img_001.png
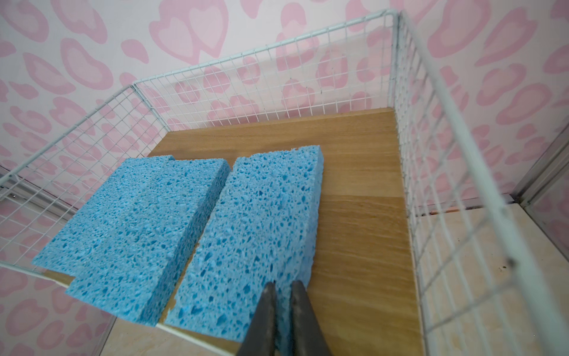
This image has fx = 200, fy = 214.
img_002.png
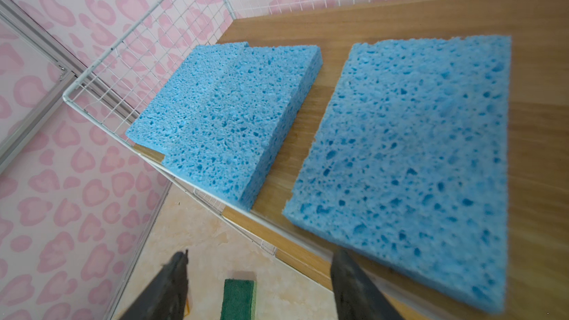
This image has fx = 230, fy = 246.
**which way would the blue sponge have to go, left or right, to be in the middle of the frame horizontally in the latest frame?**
left

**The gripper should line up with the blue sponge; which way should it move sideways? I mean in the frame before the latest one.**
left

